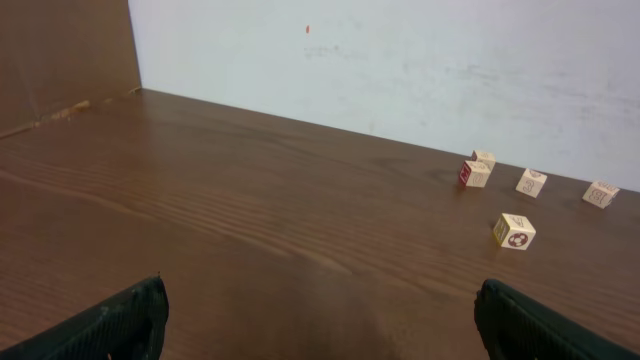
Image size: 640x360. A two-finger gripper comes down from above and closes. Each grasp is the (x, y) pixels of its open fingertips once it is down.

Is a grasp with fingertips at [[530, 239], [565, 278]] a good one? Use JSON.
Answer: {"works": false, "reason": "slips"}

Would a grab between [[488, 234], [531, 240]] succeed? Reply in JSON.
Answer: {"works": true}

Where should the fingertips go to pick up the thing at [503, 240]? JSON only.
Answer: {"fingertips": [[491, 235], [532, 245]]}

